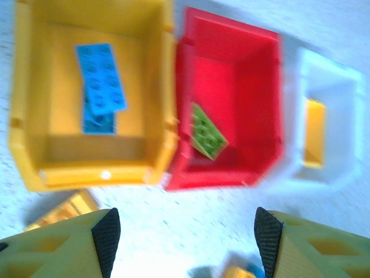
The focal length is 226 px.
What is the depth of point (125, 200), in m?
0.253
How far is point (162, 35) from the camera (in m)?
0.203
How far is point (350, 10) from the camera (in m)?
0.436
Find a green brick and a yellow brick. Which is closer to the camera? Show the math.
Green brick: at (207, 130), depth ~ 27.0 cm
Yellow brick: at (315, 133), depth ~ 34.4 cm
Comparison: 27.0 < 34.4
Closer to the camera: green brick
